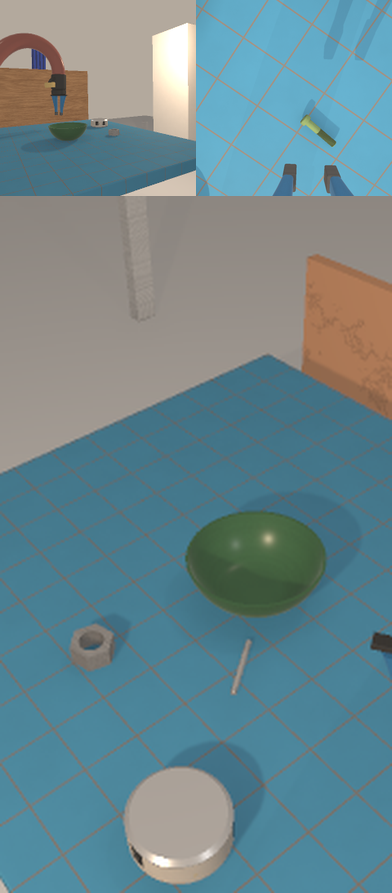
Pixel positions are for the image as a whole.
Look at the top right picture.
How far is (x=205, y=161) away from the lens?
0.663ft

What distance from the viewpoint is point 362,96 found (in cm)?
19.0

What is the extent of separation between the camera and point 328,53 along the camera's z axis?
18.9 cm

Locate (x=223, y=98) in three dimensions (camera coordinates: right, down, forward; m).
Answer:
(-0.080, 0.000, 0.196)

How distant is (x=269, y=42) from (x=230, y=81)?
0.06m

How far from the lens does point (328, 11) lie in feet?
0.61

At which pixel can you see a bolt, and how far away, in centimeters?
(317, 130), 18.4 centimeters

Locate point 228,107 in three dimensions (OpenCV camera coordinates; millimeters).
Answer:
(-74, 10, 197)

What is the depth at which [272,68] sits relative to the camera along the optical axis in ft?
0.63

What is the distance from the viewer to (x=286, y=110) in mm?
195

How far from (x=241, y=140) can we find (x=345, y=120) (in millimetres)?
121

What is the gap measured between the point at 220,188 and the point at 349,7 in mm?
250

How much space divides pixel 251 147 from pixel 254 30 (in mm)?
131

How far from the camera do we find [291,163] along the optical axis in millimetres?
198

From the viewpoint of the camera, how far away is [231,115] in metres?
0.20
